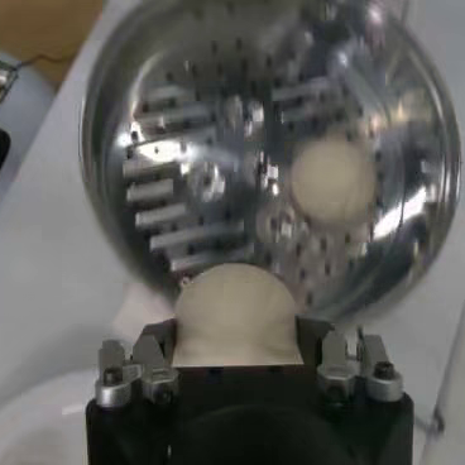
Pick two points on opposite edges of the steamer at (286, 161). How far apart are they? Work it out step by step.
True size ≈ 29.0 cm
Opposite edges: (82, 161), (459, 161)
Size in pixels = 459 − 82 = 377 px
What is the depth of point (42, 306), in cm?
48.0
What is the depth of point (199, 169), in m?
0.377
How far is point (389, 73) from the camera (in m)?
0.364
